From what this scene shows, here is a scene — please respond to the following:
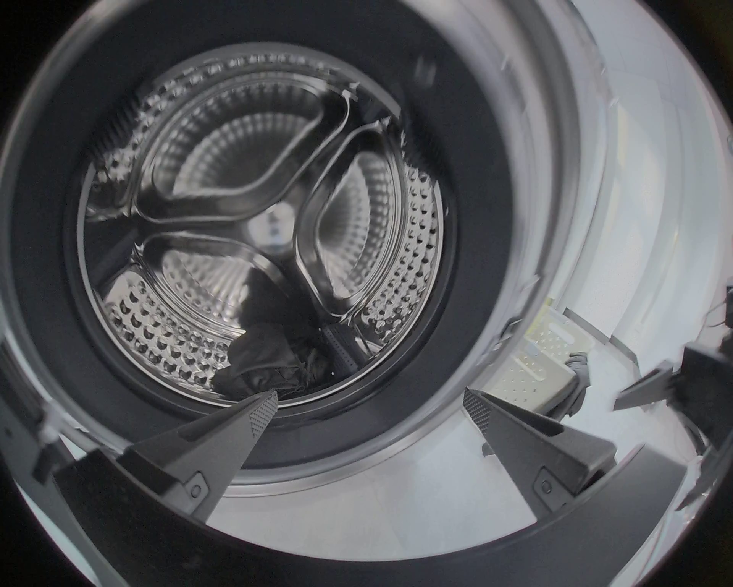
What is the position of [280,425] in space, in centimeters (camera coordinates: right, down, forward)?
(-9.5, 14.8, 18.5)

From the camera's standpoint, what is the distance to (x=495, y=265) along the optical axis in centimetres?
11.4

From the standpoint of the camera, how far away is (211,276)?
11.68 inches

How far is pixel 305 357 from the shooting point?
29.8 centimetres

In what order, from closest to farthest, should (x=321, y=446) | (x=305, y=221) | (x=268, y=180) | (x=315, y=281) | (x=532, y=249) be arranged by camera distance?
(x=532, y=249) → (x=321, y=446) → (x=268, y=180) → (x=305, y=221) → (x=315, y=281)

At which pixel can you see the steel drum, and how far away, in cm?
(344, 222), 35.5 cm

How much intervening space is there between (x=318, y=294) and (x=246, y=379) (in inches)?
8.42

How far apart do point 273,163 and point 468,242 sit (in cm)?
28.8

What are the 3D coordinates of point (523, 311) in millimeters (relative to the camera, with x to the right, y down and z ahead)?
(153, 18, 161)

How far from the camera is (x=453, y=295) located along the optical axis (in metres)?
0.161

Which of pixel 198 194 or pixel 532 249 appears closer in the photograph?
pixel 532 249

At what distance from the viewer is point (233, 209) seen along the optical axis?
0.261 meters

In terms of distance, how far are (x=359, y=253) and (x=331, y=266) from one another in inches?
2.47

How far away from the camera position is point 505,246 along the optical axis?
0.331 ft

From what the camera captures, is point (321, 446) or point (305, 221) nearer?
point (321, 446)

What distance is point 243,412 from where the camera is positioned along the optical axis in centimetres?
6.9

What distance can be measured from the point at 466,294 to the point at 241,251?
1.114 feet

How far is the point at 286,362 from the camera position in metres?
0.274
